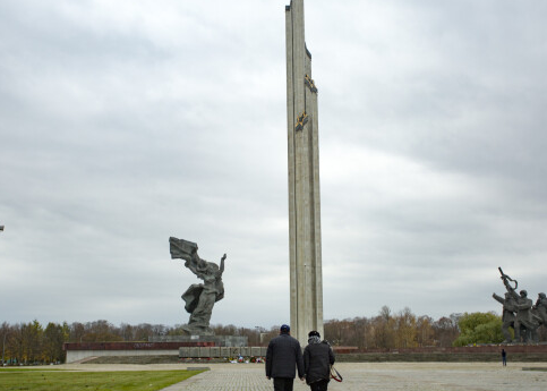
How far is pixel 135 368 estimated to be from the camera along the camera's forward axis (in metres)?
29.6

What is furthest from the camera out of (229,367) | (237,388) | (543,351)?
(543,351)

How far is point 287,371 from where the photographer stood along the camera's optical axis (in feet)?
29.7

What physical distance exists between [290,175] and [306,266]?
24.8 ft

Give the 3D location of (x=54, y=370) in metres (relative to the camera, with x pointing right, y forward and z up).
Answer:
(-11.49, 30.83, -9.17)

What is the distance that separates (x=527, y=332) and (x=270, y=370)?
1401 inches

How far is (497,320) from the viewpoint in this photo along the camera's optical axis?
80680 mm

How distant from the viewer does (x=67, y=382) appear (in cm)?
1792

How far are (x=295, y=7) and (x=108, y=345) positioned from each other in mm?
30291

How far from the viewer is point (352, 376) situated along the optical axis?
2168 cm

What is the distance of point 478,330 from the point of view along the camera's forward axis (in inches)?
3115

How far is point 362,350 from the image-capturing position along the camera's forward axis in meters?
45.6

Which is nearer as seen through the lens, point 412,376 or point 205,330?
point 412,376

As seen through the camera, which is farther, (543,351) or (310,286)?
(310,286)

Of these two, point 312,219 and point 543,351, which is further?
point 312,219

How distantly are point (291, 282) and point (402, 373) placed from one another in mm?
21613

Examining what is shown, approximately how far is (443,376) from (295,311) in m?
23.5

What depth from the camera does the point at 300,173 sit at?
46.3m

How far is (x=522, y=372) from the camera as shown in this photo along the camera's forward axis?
25.1m

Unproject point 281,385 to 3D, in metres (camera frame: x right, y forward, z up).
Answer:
(0.12, 9.12, -2.93)

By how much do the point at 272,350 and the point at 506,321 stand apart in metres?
35.6

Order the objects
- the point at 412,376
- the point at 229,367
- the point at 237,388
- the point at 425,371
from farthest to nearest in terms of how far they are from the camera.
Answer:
the point at 229,367
the point at 425,371
the point at 412,376
the point at 237,388

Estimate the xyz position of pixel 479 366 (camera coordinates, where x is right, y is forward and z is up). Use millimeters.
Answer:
(10819, 31287, -8986)
